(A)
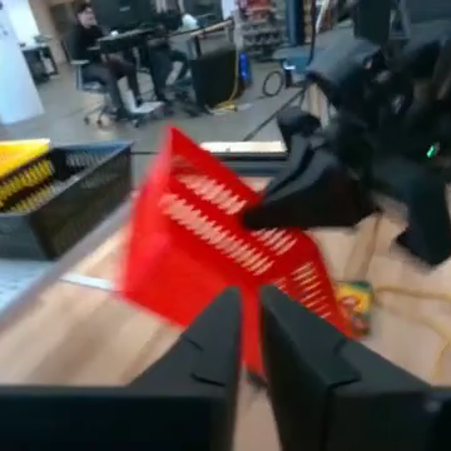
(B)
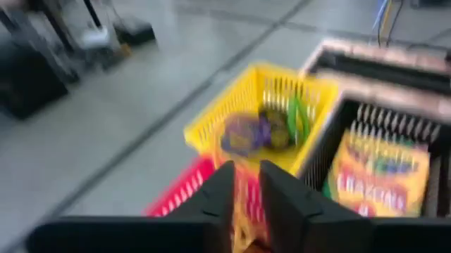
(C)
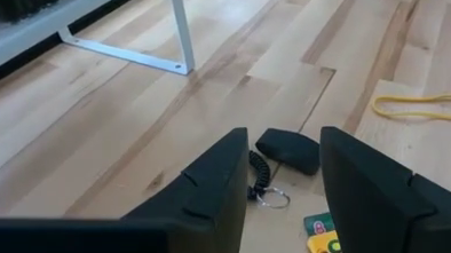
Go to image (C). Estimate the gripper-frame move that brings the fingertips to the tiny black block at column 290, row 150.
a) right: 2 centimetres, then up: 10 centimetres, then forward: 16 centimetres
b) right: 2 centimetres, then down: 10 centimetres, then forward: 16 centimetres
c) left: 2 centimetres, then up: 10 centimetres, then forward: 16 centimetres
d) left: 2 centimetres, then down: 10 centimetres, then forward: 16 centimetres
b

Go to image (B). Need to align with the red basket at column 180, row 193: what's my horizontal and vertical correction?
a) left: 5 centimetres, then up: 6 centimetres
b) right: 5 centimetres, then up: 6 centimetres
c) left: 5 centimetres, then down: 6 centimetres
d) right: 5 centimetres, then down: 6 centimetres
c

